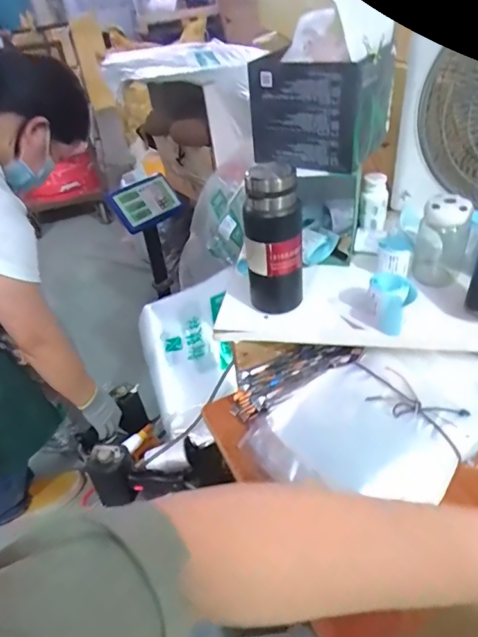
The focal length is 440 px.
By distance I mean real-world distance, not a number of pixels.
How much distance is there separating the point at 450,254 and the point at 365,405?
29.7 cm

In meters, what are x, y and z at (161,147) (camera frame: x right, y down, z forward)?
(-0.271, -0.600, 1.560)

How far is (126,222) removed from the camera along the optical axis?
1.425 metres

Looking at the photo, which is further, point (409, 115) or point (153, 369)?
point (153, 369)

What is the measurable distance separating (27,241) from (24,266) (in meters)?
0.077

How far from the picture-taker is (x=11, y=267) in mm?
1054

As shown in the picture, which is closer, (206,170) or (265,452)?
(265,452)

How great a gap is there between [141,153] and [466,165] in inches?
60.15

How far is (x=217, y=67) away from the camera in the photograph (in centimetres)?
124.1

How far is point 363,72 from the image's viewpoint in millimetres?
593

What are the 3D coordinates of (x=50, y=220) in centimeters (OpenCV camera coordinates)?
(-99.3, -51.9, 234.4)

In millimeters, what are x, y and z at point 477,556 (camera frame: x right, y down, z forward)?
(116, 116, 216)

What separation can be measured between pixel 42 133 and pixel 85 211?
171.1 cm

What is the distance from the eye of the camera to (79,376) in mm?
1007

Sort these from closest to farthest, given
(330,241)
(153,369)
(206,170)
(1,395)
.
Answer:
(330,241)
(1,395)
(153,369)
(206,170)

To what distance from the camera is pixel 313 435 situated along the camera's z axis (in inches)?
23.46

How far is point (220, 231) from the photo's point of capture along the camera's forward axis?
1377mm

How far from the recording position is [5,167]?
0.777 m

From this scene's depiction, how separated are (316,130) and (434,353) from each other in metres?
0.370

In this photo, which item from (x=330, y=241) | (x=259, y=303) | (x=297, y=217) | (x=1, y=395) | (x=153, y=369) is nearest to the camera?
(x=297, y=217)

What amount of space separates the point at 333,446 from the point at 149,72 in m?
1.139

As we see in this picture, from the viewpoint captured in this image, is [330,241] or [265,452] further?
[330,241]

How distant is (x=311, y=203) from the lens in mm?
815
